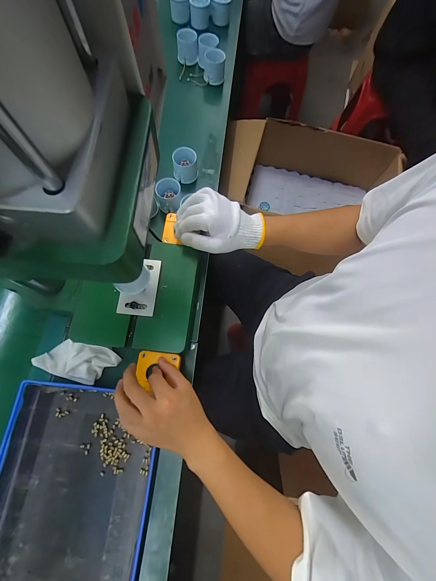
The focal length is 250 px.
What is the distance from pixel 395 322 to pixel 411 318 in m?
0.014

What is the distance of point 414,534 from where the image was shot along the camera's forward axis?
168 millimetres

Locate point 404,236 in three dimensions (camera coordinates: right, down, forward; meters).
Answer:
(0.190, -0.055, 0.257)

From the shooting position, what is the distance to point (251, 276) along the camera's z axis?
70.5 cm

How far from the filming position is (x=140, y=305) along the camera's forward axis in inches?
16.55

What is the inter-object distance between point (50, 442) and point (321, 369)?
45.0cm

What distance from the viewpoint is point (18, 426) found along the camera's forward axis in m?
0.422

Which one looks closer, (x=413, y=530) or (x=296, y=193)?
(x=413, y=530)

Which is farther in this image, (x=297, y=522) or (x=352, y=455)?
(x=297, y=522)

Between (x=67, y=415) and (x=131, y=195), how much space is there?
1.407ft

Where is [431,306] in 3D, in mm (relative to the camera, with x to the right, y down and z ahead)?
(180, 14, 212)

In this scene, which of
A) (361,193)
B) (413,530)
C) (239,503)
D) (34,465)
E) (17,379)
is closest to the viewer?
(413,530)

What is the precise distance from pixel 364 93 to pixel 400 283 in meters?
1.452

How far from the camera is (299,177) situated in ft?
4.338

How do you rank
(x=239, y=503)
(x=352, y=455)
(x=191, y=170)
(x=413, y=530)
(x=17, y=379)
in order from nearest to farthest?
(x=413, y=530)
(x=352, y=455)
(x=239, y=503)
(x=17, y=379)
(x=191, y=170)

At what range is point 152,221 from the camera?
56.5 cm

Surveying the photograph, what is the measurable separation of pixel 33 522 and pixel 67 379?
21.2 centimetres

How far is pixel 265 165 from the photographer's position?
1305 millimetres

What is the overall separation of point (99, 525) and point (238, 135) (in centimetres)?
137.5

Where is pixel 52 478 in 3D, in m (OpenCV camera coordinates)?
(-0.266, 0.303, 0.405)

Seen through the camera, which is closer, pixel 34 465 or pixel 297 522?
pixel 297 522

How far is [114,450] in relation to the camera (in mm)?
421

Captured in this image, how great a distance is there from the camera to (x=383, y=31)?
1.107 m
